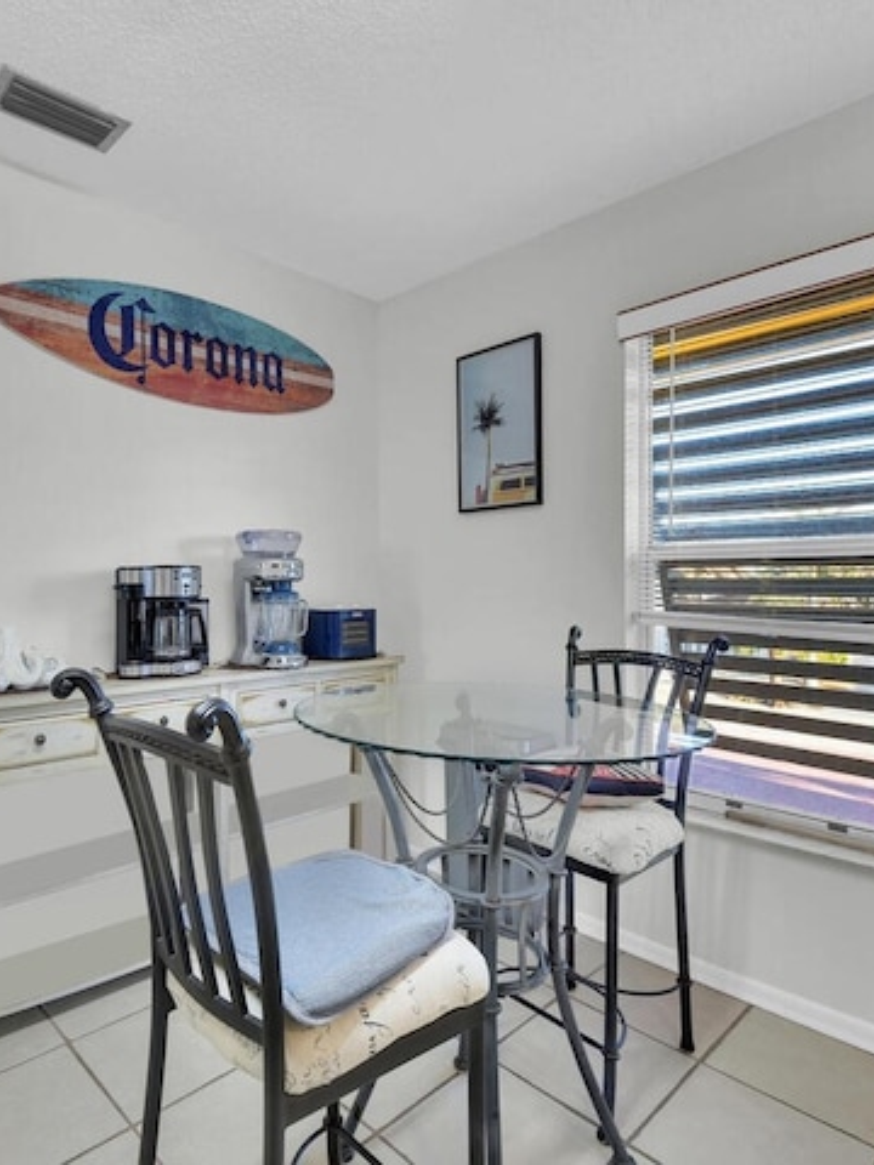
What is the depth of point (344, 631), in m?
2.951
